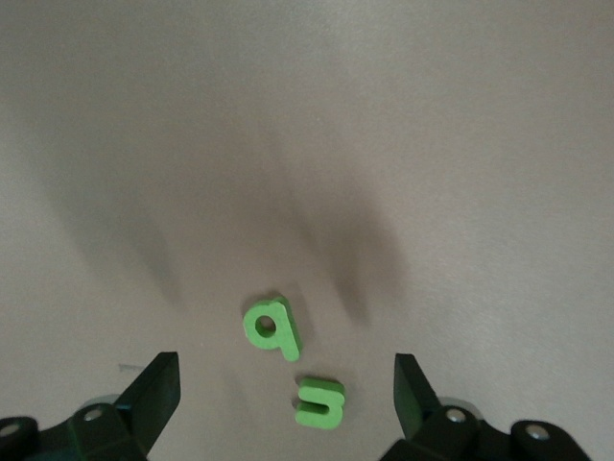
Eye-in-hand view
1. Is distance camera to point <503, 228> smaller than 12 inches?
yes
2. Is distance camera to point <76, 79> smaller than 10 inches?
yes
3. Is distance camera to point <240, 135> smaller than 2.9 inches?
no
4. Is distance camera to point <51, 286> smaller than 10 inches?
yes
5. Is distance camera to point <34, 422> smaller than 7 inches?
yes
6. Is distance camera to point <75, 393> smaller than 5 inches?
no
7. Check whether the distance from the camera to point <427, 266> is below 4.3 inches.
no
